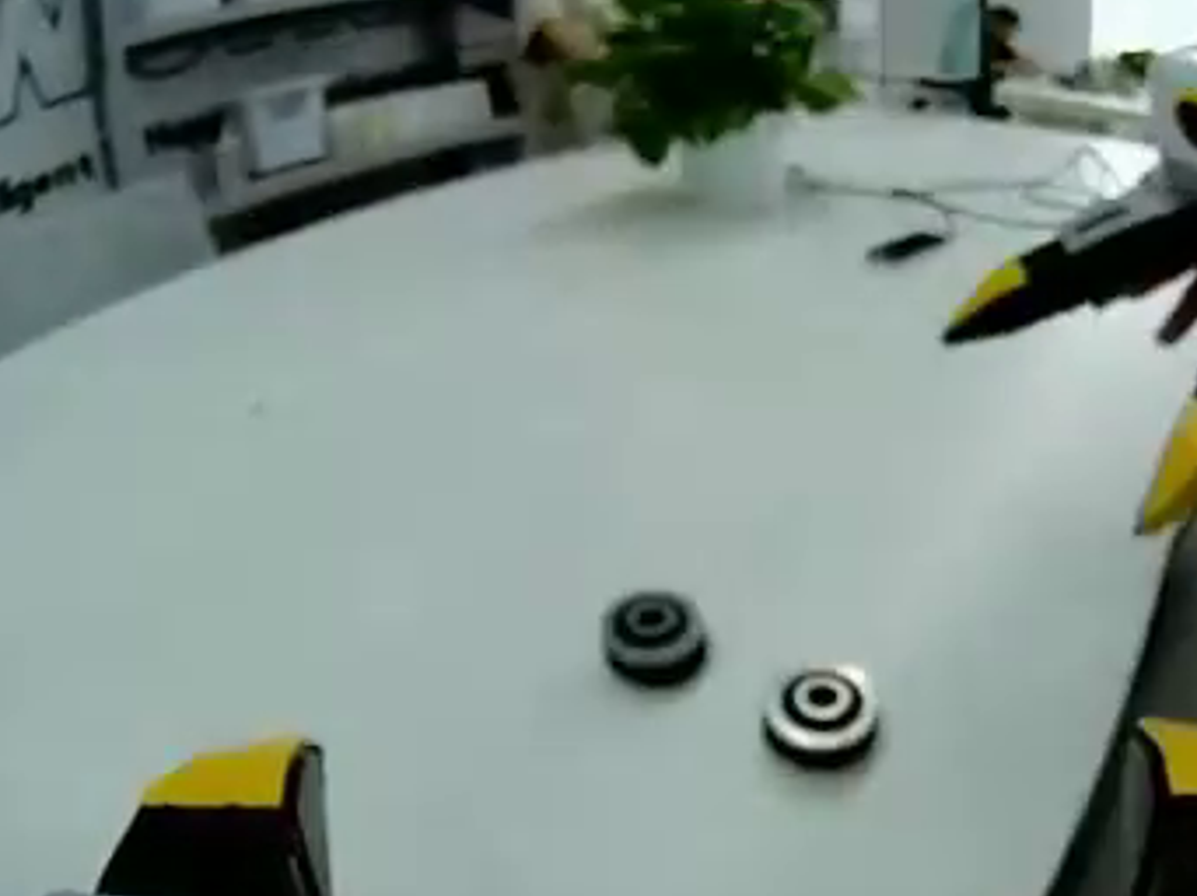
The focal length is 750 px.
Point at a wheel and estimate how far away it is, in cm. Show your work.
Position in the image: (656, 638)
Edge pixels: (603, 640), (708, 640)
Apparent span = 708 − 603 = 105 px
Actual span ≈ 4.3 cm
Depth = focal length × actual span / apparent span = 750 × 4.3 / 105 = 30.7 cm
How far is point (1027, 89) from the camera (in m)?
3.072
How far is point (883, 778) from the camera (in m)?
0.244
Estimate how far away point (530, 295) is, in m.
0.699
